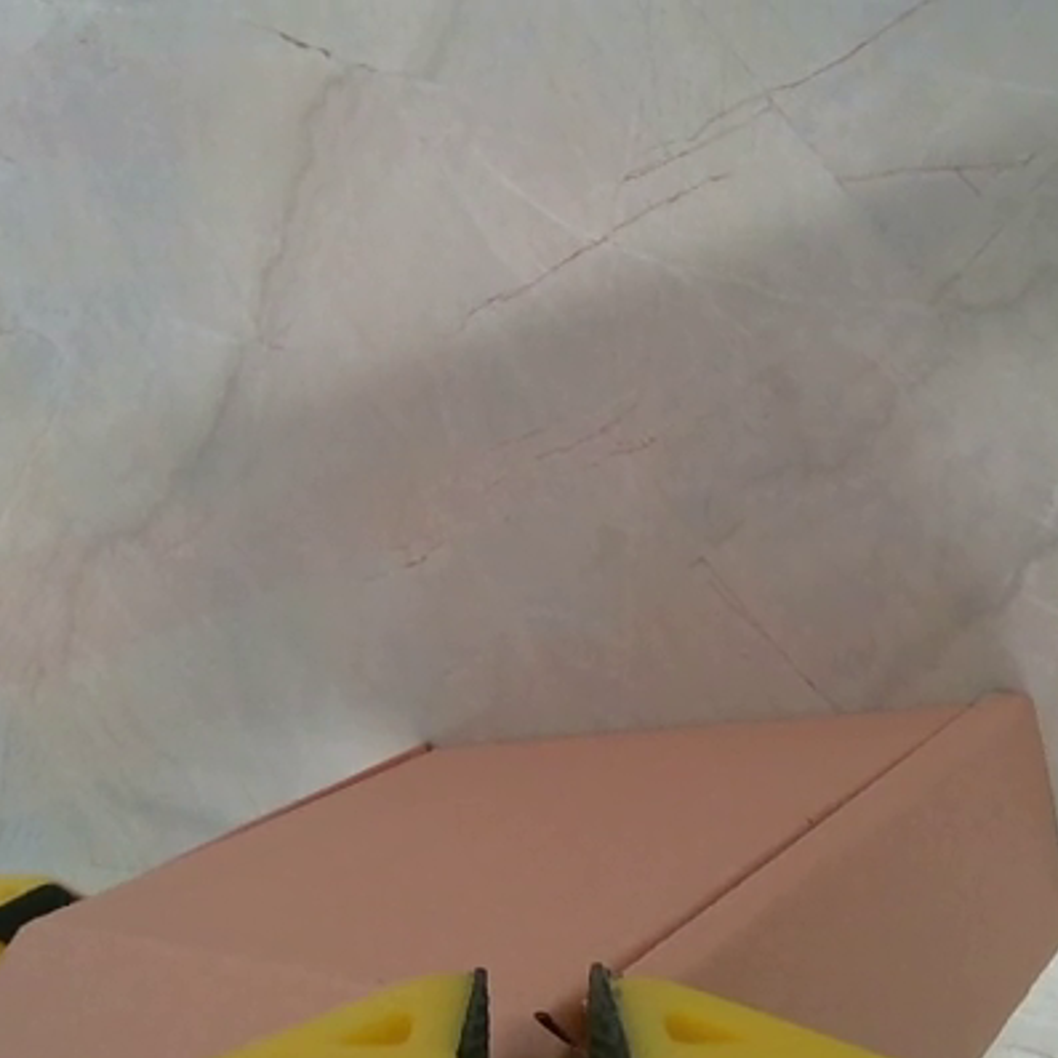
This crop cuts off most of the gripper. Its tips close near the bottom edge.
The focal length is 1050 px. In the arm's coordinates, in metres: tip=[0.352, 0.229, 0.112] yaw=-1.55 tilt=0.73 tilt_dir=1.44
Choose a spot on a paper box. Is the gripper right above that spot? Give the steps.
Paper box: pixel (619, 843)
Going straight down, the gripper lands at: (576, 1000)
Offset right in the image ≈ -0.024 m (measured in the arm's xy plane; from this camera angle, the point appears right of the landing spot)
Offset up in the image ≈ -0.012 m (measured in the arm's xy plane; from this camera angle, the point appears above the landing spot)
Image right, in the arm's axes = (cos(yaw), sin(yaw)) = (cos(-1.55), sin(-1.55)) = (0.021, -1.000)
Image up, in the arm's axes = (-sin(yaw), cos(yaw)) = (1.000, 0.021)
Move = offset right * image right + offset up * image up = -0.024 * (0.021, -1.000) + (-0.012) * (1.000, 0.021) = (-0.013, 0.024) m
New position = tip + move = (0.352, 0.229) + (-0.013, 0.024) = (0.339, 0.253) m
Length of the move = sqrt((-0.013)^2 + 0.024^2) = 0.027 m
Lined up (within 0.02 m)? 0.027 >= 0.02, so no
